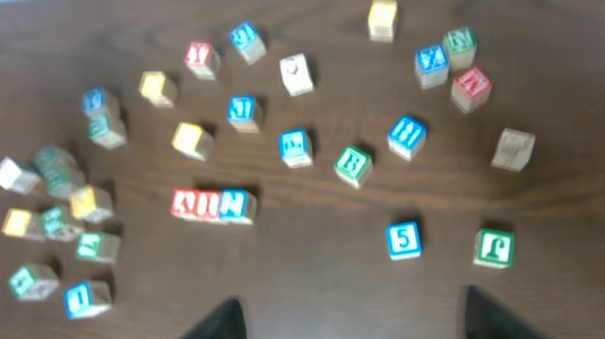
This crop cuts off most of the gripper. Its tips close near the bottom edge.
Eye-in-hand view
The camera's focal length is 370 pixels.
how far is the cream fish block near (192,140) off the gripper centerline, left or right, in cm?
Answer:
18.2 cm to the left, approximately.
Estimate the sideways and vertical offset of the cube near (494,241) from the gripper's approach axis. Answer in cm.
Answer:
It's 14.0 cm to the right and 11.5 cm down in the gripper's frame.
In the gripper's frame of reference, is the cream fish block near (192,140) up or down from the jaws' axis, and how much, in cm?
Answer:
It's 5.7 cm down in the gripper's frame.
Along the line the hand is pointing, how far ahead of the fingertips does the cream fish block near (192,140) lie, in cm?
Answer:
34.7 cm along the approach axis.
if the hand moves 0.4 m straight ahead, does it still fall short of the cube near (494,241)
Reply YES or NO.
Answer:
NO
